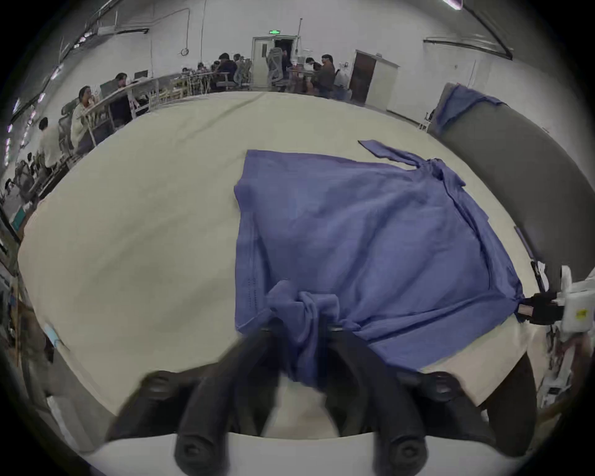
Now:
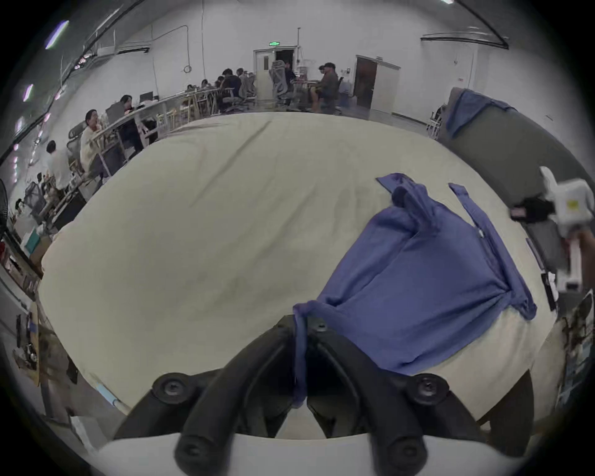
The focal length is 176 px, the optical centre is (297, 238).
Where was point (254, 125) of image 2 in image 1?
[243, 99]
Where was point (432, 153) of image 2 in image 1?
[420, 139]
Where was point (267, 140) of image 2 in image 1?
[253, 108]
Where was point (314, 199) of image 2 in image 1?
[290, 148]
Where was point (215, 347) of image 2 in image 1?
[157, 272]
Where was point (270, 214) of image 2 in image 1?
[243, 156]
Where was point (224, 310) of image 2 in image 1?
[175, 233]
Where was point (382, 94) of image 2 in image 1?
[378, 91]
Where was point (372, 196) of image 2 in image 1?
[352, 152]
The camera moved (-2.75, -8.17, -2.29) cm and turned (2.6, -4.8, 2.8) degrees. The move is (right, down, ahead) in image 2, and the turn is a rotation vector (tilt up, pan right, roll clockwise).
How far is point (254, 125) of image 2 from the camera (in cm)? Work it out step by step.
Match in image 1: (243, 99)
Lens distortion: too large to triangulate
Depth ≈ 71.7 cm
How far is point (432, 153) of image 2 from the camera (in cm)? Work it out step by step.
Match in image 1: (420, 139)
Lens distortion: too large to triangulate
Depth ≈ 67.1 cm
